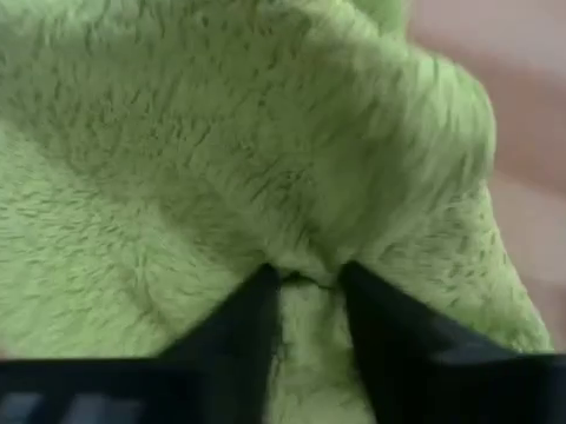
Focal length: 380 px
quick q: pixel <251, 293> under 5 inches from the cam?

yes

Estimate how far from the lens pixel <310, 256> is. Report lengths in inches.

Approximately 4.5 inches.

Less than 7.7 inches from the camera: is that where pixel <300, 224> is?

yes

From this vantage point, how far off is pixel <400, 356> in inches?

Roughly 2.7 inches.

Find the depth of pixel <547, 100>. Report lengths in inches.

It's roughly 4.6 inches from the lens.

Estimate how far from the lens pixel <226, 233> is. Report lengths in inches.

It's 4.5 inches away.

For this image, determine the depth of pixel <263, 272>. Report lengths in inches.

3.8 inches.

